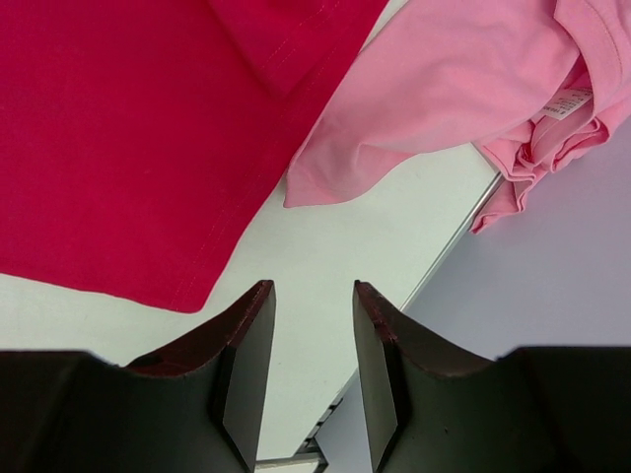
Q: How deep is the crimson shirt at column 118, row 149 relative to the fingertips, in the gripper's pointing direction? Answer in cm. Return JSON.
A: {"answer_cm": 9.0}
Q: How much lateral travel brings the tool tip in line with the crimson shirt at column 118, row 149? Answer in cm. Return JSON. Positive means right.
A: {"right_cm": -10.6}
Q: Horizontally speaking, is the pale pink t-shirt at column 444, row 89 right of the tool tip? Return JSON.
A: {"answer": true}
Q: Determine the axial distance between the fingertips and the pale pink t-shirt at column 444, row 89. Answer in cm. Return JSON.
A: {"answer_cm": 15.1}
